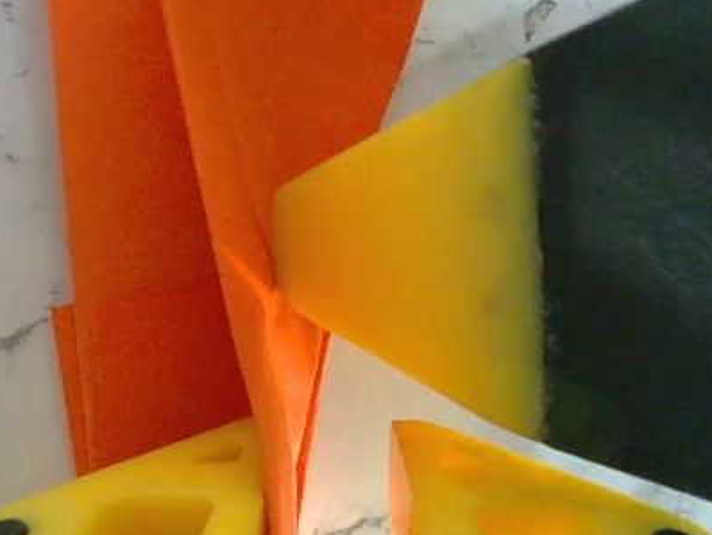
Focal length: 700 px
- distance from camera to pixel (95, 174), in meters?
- Approximately 0.084 meters.
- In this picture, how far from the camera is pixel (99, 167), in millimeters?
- Maybe 84 millimeters.
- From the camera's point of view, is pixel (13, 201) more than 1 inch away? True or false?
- true
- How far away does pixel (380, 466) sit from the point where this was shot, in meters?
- Pixel (380, 466) sits about 0.111 meters away.
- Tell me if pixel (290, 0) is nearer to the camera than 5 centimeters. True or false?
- false
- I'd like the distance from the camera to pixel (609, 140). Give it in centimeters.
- Depth: 6.1 centimeters.
